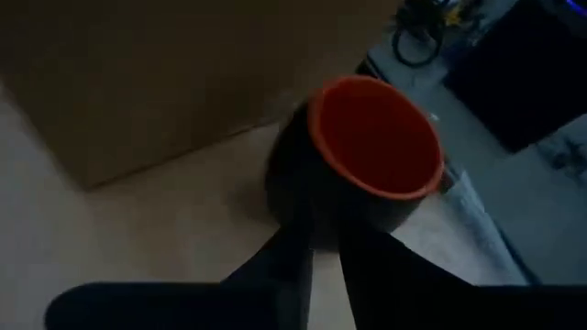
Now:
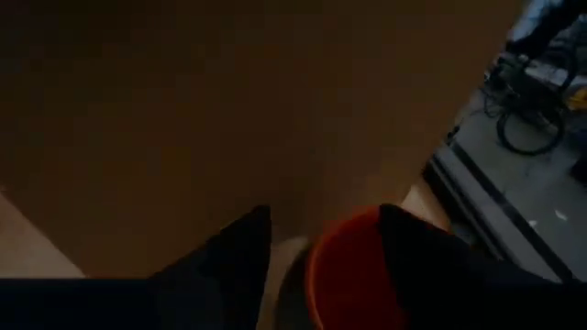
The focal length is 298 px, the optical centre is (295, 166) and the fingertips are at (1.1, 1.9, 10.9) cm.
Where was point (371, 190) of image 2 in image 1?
[322, 73]
